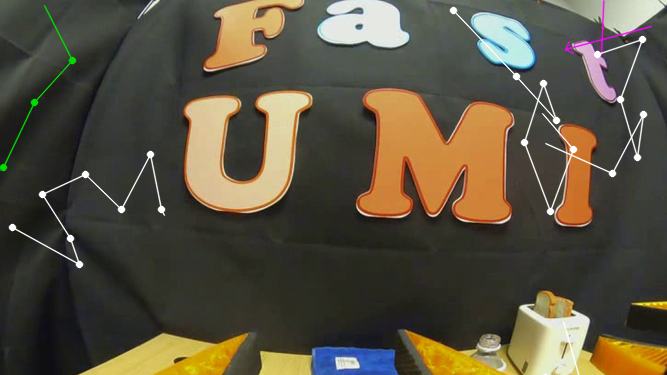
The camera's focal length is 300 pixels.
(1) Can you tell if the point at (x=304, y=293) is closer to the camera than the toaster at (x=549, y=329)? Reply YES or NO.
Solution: NO
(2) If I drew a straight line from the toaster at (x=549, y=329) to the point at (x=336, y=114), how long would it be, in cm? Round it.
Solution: 68 centimeters
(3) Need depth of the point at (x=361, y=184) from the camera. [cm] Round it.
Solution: 62 centimeters
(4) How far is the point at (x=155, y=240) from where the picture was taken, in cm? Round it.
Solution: 61 centimeters
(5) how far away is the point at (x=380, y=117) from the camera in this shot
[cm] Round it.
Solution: 62 centimeters
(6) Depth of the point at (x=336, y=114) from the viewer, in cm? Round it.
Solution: 64 centimeters
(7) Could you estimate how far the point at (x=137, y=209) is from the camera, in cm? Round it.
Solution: 60 centimeters
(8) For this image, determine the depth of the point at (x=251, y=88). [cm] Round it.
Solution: 66 centimeters
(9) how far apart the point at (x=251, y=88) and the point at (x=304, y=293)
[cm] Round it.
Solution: 56 centimeters
